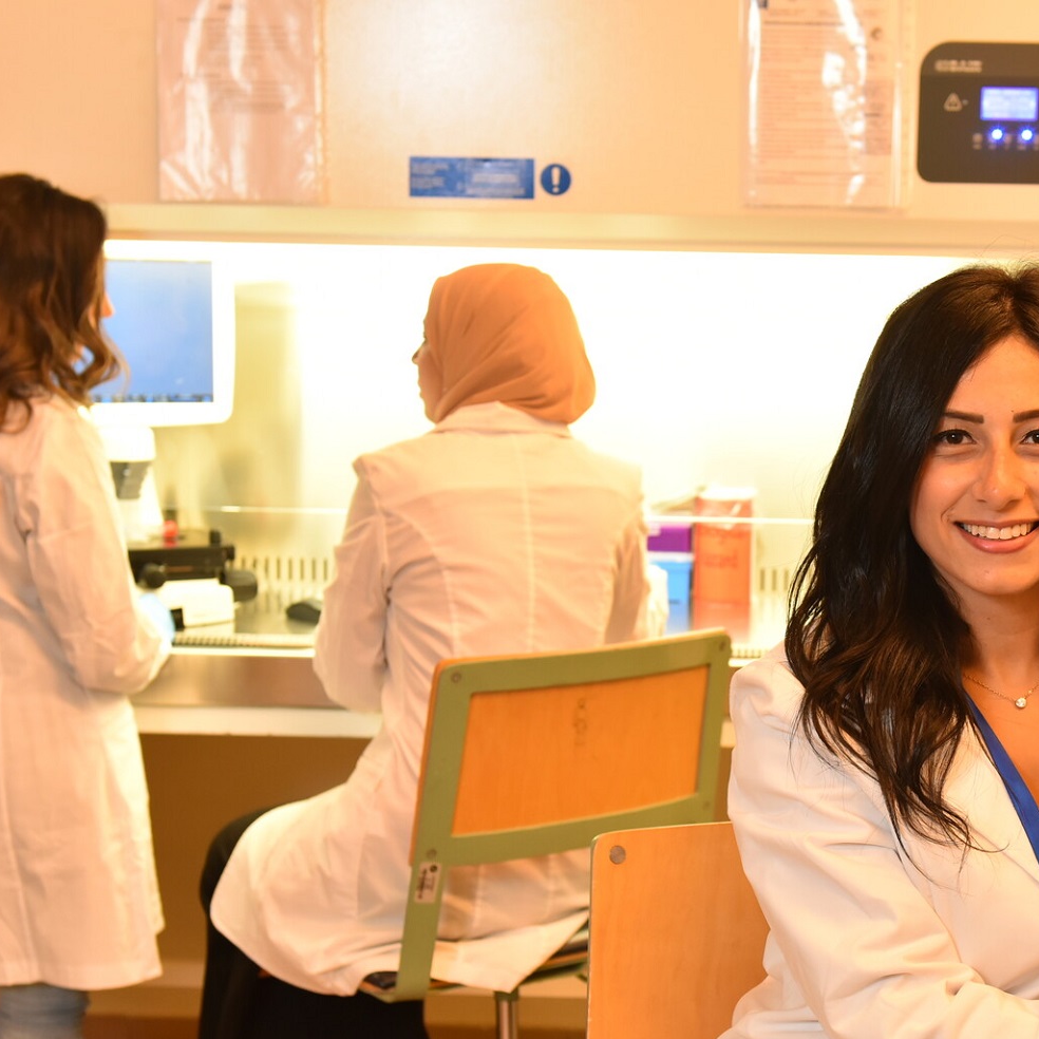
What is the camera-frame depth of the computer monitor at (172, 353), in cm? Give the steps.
Edge pixels: (164, 260), (164, 426)
Actual span across the view ≈ 27.0 cm
Span in pixels = 426 - 260 = 166 px
Focal length ≈ 1580 px
Depth = focal length * actual span / span in pixels = 1580 * 27.0 / 166 = 257.0 cm
